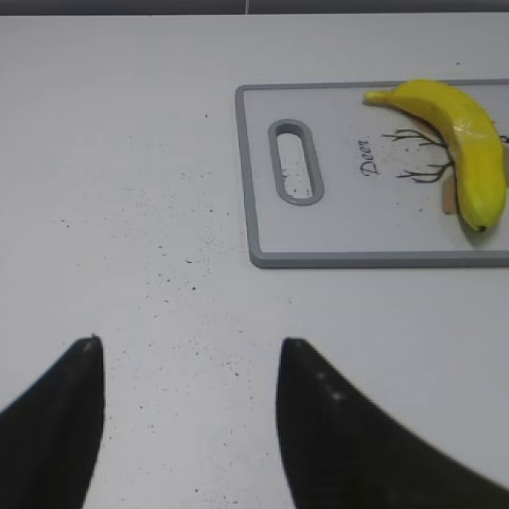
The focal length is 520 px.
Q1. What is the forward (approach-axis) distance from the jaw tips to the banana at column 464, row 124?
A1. 0.354 m or so.

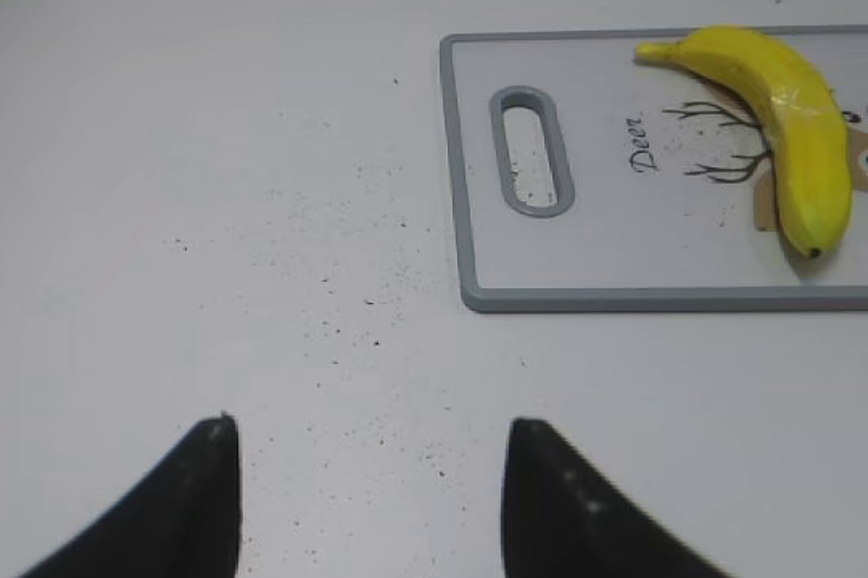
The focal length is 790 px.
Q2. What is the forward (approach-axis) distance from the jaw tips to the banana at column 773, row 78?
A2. 0.368 m or so.

